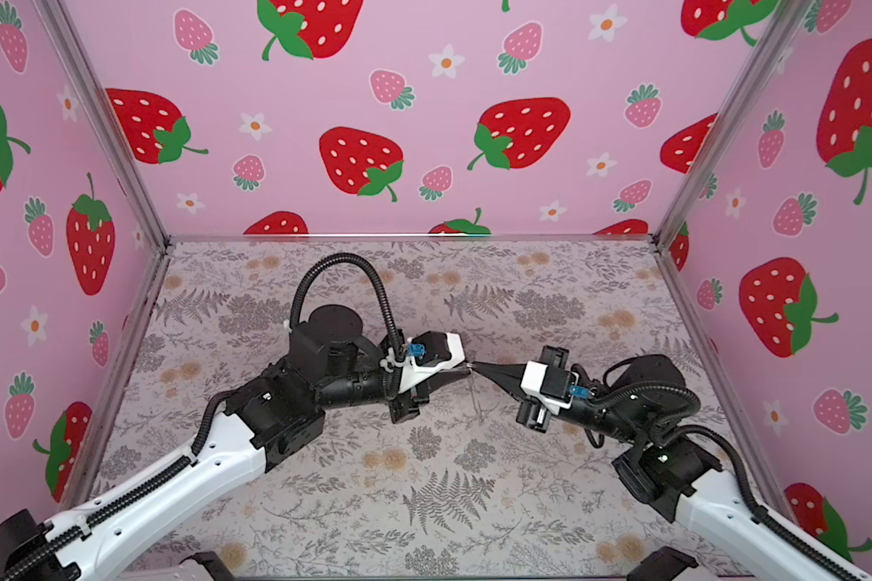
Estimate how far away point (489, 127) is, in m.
1.053
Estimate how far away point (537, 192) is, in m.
1.180
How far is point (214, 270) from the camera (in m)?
1.187
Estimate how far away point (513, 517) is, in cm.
84.6
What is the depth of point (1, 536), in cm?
41.7
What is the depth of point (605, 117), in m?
1.051
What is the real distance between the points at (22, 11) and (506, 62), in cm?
78.8
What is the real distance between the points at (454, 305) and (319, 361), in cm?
63.1
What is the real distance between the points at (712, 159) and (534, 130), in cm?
36.9
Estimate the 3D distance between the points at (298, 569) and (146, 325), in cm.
58.3
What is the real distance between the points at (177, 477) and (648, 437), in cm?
47.3
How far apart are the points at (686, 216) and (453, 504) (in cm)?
83.9
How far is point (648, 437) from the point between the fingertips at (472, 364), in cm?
20.6
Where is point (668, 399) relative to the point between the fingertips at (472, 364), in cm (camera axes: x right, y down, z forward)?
17.8, 1.8, -12.2
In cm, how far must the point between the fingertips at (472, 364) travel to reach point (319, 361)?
21.9
